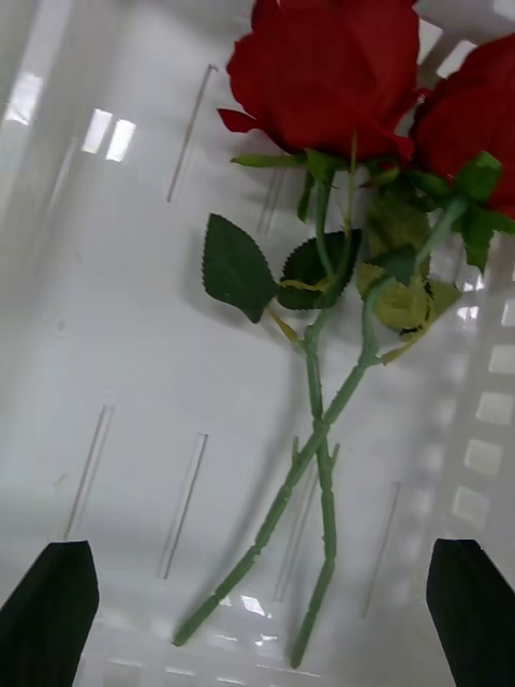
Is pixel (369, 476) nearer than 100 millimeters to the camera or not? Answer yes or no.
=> no
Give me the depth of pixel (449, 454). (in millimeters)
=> around 219 millimeters
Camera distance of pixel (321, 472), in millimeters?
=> around 211 millimeters
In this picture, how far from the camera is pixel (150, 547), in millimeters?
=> around 203 millimeters
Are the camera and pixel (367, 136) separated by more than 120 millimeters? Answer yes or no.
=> yes
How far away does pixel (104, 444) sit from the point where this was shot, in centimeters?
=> around 20.1 centimeters
